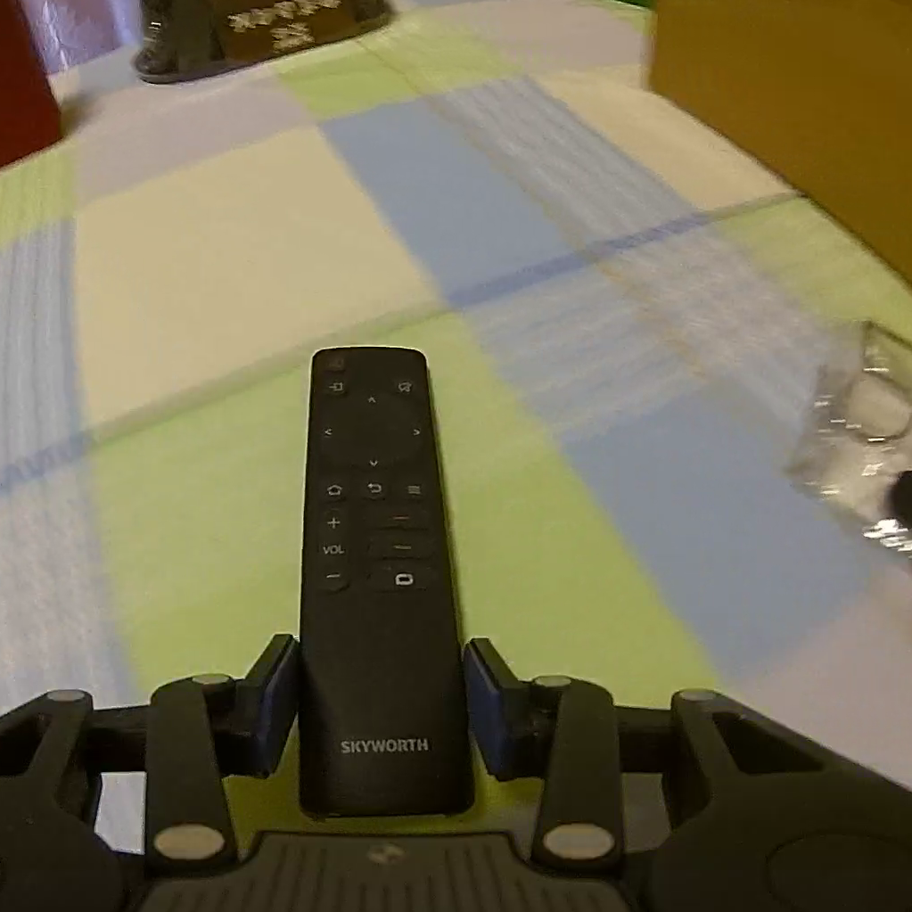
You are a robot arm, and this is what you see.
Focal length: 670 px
Q1. How wide does the slim black plastic remote measure? [cm]
A1. 3.8 centimeters.

Q2. Let me know the depth of the slim black plastic remote. [cm]
A2. 16.9 centimeters.

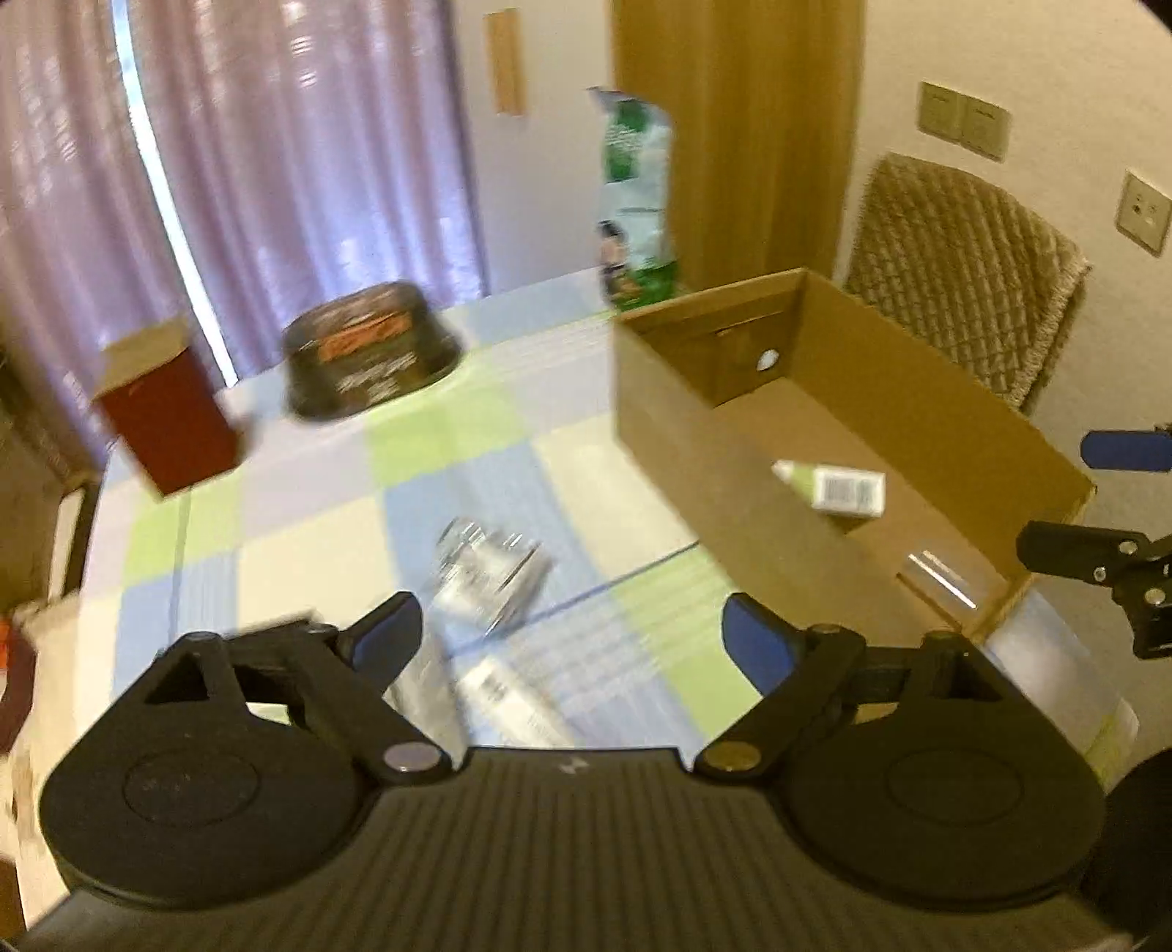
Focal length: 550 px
Q3. Let me know the depth of the silvery packet. [cm]
A3. 37.4 centimeters.

